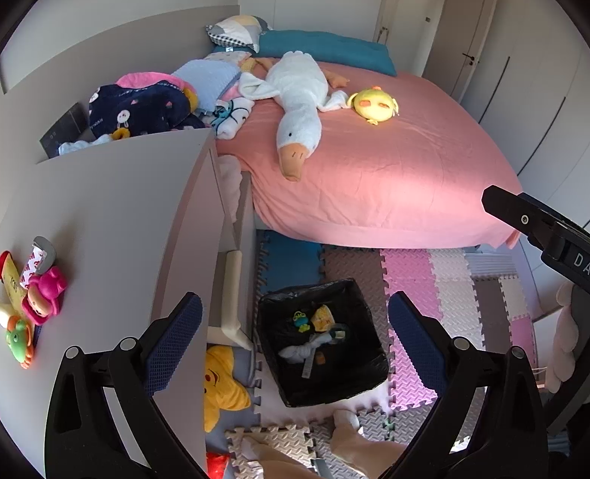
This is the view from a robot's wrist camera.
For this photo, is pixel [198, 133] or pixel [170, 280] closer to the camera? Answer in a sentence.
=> Pixel [170, 280] is closer to the camera.
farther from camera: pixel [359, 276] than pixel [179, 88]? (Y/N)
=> Y.
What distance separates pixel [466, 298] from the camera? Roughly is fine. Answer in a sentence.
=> Its depth is about 93 cm.
